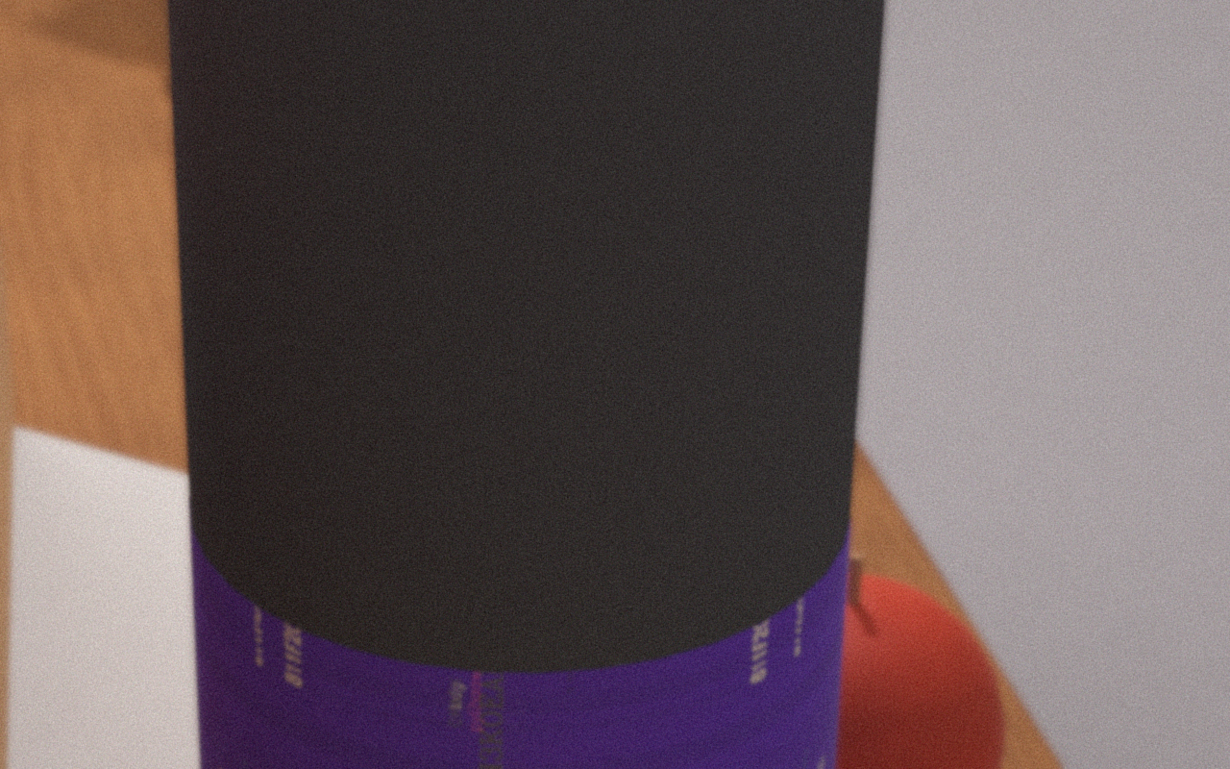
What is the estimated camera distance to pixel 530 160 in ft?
1.167

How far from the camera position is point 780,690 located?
0.407m

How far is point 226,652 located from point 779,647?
7.1cm

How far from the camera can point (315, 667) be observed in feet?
1.297

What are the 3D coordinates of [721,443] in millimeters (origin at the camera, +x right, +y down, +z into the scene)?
(13, 7, 381)

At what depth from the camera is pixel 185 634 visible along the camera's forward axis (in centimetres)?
68.1

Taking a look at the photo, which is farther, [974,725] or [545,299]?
[974,725]

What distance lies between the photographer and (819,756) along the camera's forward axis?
0.425 metres

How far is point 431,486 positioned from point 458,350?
1.9 cm

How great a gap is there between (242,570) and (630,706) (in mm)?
52

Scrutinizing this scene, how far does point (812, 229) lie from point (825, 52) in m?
0.022

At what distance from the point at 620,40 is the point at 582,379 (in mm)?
41

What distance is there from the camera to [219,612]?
1.339 ft

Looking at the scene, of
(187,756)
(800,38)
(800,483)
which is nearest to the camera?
(800,38)

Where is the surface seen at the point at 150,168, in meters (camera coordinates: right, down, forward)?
(-0.131, -0.061, 0.902)

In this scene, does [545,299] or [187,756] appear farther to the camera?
[187,756]

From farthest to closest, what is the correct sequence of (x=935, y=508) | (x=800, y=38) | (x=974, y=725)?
(x=935, y=508) > (x=974, y=725) > (x=800, y=38)

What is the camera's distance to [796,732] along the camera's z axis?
41.4 cm

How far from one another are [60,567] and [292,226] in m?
0.352

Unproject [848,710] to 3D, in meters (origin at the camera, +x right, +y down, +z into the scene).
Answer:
(0.042, 0.059, 0.577)

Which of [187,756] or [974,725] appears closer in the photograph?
[974,725]

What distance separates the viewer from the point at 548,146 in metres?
0.355

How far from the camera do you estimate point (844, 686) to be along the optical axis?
1.897ft
